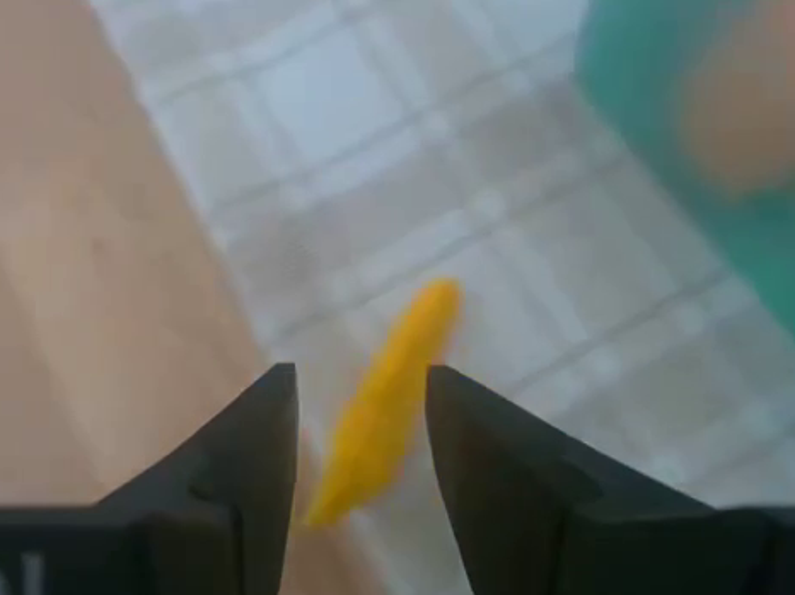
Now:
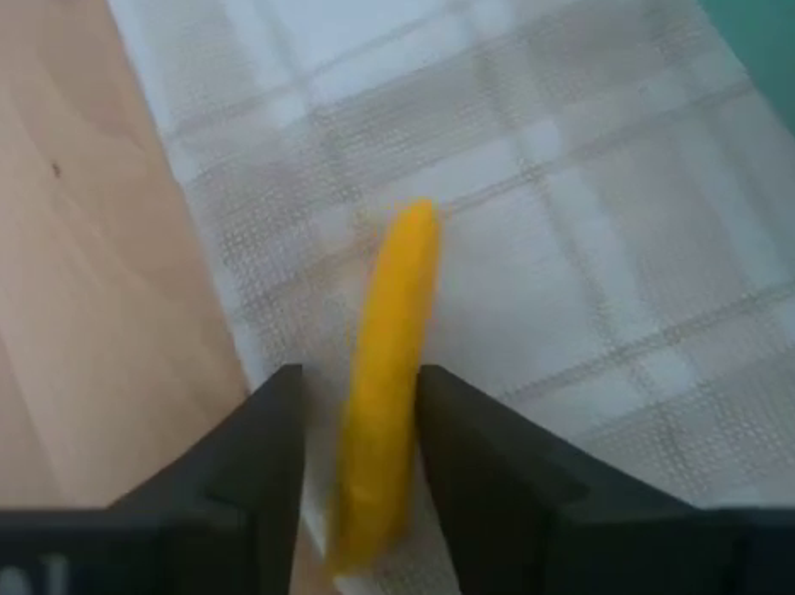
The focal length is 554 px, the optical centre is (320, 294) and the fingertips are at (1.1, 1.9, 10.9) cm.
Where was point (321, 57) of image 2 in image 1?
[319, 155]
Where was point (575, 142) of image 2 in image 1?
[511, 207]
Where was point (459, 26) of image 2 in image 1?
[415, 133]
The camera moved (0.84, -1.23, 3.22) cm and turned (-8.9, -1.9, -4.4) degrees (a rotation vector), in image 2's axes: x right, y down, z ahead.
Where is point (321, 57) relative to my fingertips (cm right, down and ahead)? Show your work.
In image 1: (319, 155)
Lens distortion: small
Without the rotation = (319, 155) rotated by (8.9, 1.9, 4.4) degrees = (353, 60)
Disparity in x = 353 - 321 = 32 px
Pixels from centre = 353 - 320 = 33 px
Depth = (focal length × move right - pixels from centre × move ahead) / disparity = (554 × 0.84 - 33 × 3.22) / 32 = (465.36 - 106.26) / 32 = 359.1 / 32 = 11.2 cm
Right of the camera = (x - centre x) × depth / focal length = (321 - 320) × 11.2 / 554 = 0.0 cm
Down from the camera = (y - centre y) × depth / focal length = (57 - 294) × 11.2 / 554 = -4.8 cm
Offset = (right, down, depth) - fingertips = (0.0, -4.8, 11.2) - (1.1, 1.9, 10.9) = (-1.1, -6.7, 0.3) cm
Between the fingers? no
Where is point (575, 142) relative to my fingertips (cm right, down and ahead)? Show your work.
In image 1: (511, 207)
Lens distortion: small
Without the rotation = (511, 207) rotated by (8.9, 1.9, 4.4) degrees = (549, 131)
Disparity in x = 549 - 575 = -26 px
Pixels from centre = 549 - 320 = 229 px
Depth = (focal length × move right - pixels from centre × move ahead) / disparity = (554 × 0.84 - 229 × 3.22) / (-26) = (465.36 - 737.38) / (-26) = -272.02 / (-26) = 10.5 cm
Right of the camera = (x - centre x) × depth / focal length = (575 - 320) × 10.5 / 554 = 4.8 cm
Down from the camera = (y - centre y) × depth / focal length = (142 - 294) × 10.5 / 554 = -2.9 cm
Offset = (right, down, depth) - fingertips = (4.8, -2.9, 10.5) - (1.1, 1.9, 10.9) = (3.7, -4.8, -0.4) cm
Between the fingers? no
